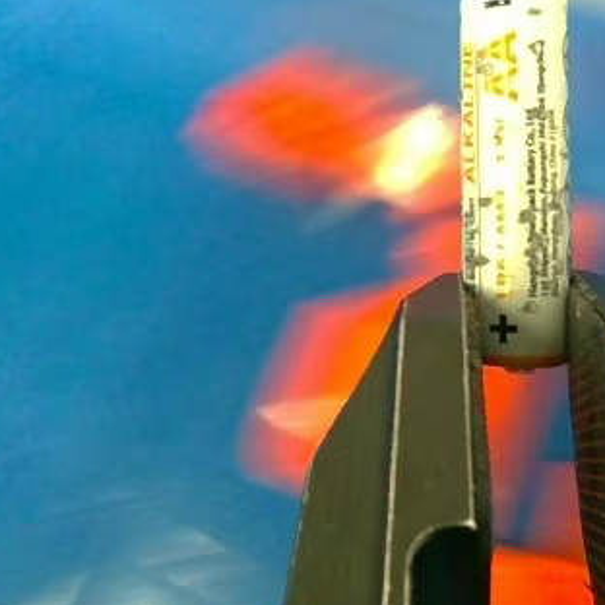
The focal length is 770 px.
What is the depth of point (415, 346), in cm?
7.7
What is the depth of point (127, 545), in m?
0.143
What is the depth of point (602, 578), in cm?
7.4
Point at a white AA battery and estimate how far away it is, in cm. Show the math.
Location: (516, 31)
Edges: (462, 173), (569, 171)
Apparent span = √((569 - 462)² + (173 - 171)²) = 107 px
Real span ≈ 1.3 cm
Depth = focal length · real span / apparent span = 770 · 1.3 / 107 = 9.4 cm
